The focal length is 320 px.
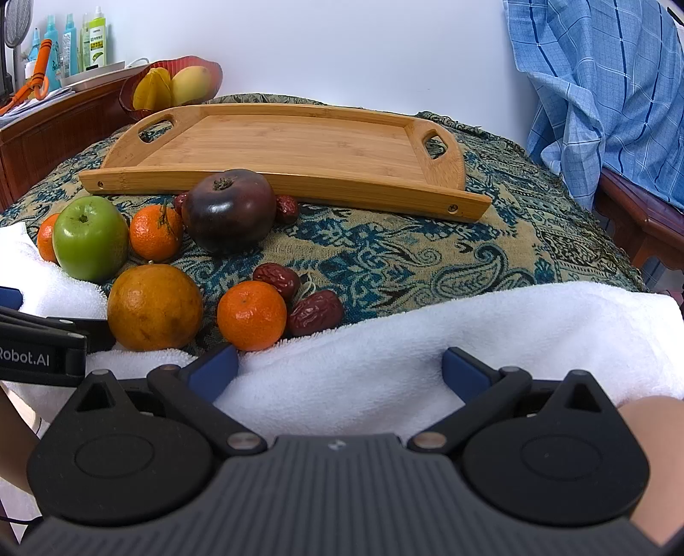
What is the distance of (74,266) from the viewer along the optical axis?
15.5cm

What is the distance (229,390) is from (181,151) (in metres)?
0.297

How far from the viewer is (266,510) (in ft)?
0.127

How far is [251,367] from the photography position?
0.486 feet

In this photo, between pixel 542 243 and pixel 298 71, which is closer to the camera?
pixel 542 243

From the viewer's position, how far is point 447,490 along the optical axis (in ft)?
0.138

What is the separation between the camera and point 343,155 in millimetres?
318

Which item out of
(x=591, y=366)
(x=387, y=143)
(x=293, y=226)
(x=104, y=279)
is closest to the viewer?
(x=591, y=366)

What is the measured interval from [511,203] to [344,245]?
0.682 feet

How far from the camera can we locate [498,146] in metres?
0.531

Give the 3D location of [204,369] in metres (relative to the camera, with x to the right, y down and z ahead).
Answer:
(-0.046, 0.033, 0.099)

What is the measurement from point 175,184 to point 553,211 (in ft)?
1.339

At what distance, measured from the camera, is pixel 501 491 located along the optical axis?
3.9cm

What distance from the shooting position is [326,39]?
2.007 ft

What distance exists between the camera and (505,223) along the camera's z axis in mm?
268

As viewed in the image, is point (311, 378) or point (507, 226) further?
point (507, 226)

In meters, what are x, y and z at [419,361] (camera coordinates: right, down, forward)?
(0.038, 0.042, 0.144)

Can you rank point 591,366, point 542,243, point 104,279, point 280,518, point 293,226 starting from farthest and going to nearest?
point 542,243 → point 293,226 → point 104,279 → point 591,366 → point 280,518

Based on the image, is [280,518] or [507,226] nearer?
[280,518]

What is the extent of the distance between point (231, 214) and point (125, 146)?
21.5cm

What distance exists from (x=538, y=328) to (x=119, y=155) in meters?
0.399

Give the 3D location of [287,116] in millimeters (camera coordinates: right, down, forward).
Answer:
(-75, -229, 423)

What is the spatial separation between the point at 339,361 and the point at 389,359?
0.076ft
